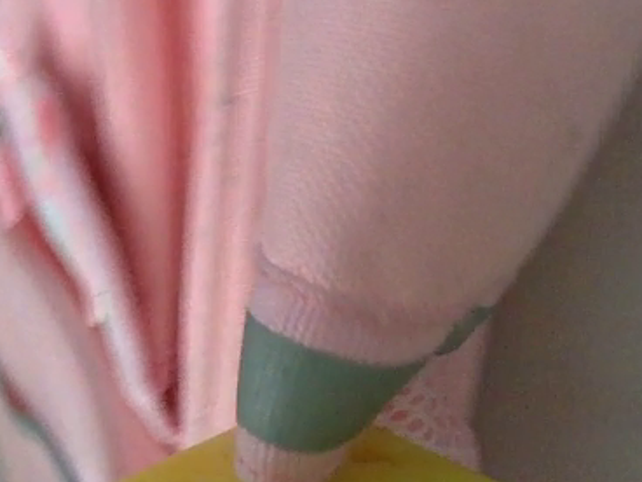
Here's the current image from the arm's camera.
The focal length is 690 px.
Q: Is the spot at (313,49) out past 8.1cm from the camera?
A: Yes B: No
A: B
Q: Determine the distance from the spot at (485,199) to the spot at (74,447).
A: 16.9cm B: 72.1cm C: 149.0cm D: 34.9cm
A: A
Q: What's the depth to the spot at (569,135)?
A: 3.3cm B: 1.7cm C: 6.5cm
A: C
